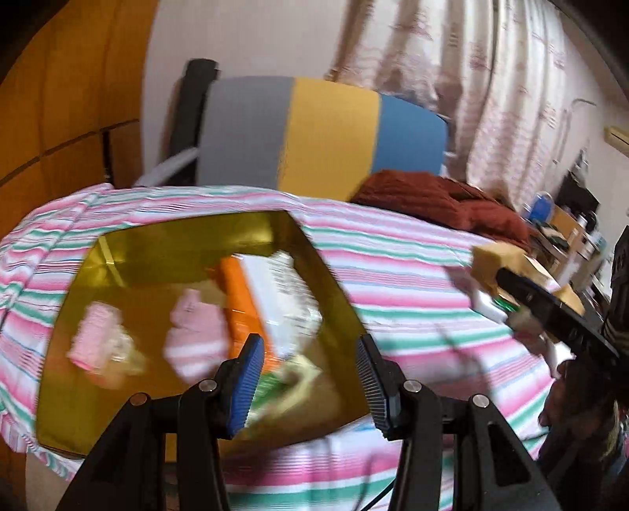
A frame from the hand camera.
- What is the depth value of the spot at (x=224, y=335)?
a. 11.0 centimeters
b. 36.2 centimeters
c. 16.3 centimeters
d. 24.3 centimeters
- c
- Assess if the spot at (x=174, y=352) is at a larger distance from the camera than the spot at (x=168, y=404).
a. Yes
b. No
- a
- So how far away from us is the spot at (x=315, y=95) in this picture?
a. 79.8 centimeters
b. 38.1 centimeters
c. 350.1 centimeters
d. 167.1 centimeters
- a
- How far is the spot at (x=174, y=352) to the spot at (x=224, y=335)?
a. 13.2 centimeters
b. 2.3 centimeters
c. 7.4 centimeters
d. 4.1 centimeters
- d
- the camera and the spot at (x=264, y=334) less than 7.3 centimeters apart?
a. Yes
b. No
- b
- How far off is the spot at (x=387, y=332) from whoever took this picture?
a. 43.0 centimeters
b. 24.6 centimeters
- b
- Give me the range from the camera to the spot at (x=166, y=368).
a. 29.2 centimeters
b. 48.8 centimeters
c. 17.5 centimeters
- c
